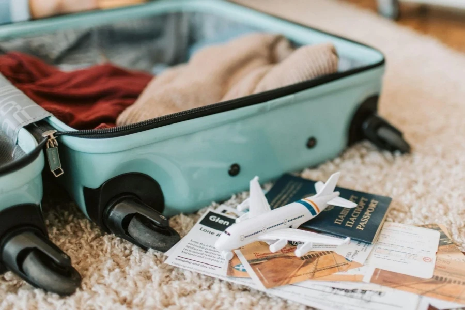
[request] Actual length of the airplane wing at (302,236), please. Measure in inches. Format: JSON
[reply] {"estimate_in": 3.2}
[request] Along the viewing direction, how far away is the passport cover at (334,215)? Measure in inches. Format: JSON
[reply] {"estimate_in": 28.1}
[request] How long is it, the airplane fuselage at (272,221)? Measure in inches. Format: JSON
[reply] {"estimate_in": 5.0}
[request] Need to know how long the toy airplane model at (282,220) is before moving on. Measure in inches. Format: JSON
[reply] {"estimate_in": 5.5}
